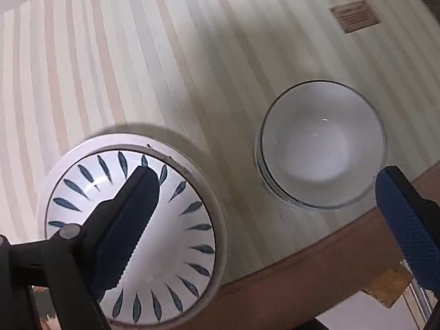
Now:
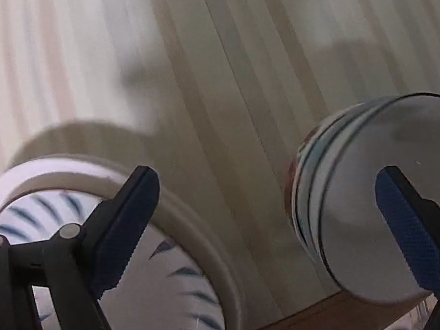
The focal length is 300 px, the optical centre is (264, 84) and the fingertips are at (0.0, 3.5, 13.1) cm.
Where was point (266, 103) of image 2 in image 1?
[244, 111]
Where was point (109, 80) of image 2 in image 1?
[148, 101]
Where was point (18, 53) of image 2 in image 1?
[84, 82]
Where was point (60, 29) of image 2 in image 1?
[115, 70]
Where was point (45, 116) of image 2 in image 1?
[104, 120]
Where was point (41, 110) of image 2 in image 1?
[101, 117]
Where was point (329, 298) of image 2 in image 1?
[304, 251]
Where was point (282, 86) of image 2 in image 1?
[254, 101]
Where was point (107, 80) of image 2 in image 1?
[148, 101]
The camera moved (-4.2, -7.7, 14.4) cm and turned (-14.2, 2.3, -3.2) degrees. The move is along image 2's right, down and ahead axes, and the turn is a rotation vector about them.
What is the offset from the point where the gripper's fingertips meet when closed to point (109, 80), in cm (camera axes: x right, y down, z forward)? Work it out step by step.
Same point in image 1: (148, 101)
Lens distortion: noticeable, but triangulation still works here
With the camera's turn undone = (148, 101) rotated by (14.2, -2.3, 3.2) degrees = (133, 18)
Disparity in y = 18 − 80 = -62 px
Pixels from centre = 18 − 84 = -66 px
Depth = (focal length × move down − pixels from centre × move ahead) / disparity = (300 × (-7.7) − (-66) × 14.4) / (-62) = (-2310 − (-950.4)) / (-62) = -1359.6 / (-62) = 21.9 cm
Right of the camera ≈ -12.5 cm
Down from the camera ≈ -0.3 cm
From the fingertips = (right, down, depth) − fingertips = (-12.5, -0.3, 21.9) − (0.0, 3.5, 13.1) = (-12.5, -3.8, 8.8) cm
Between the fingers? no
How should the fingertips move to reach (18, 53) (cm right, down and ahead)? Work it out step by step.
Same point in image 1: (84, 82)
Lens distortion: too large to triangulate
Estimated depth ≈ 20.9 cm
Right of the camera ≈ -22.9 cm
Down from the camera ≈ -2.9 cm
From the fingertips = (right, down, depth) − fingertips = (-22.9, -2.9, 20.9) − (0.0, 3.5, 13.1) = (-22.9, -6.4, 7.8) cm
Between the fingers? no
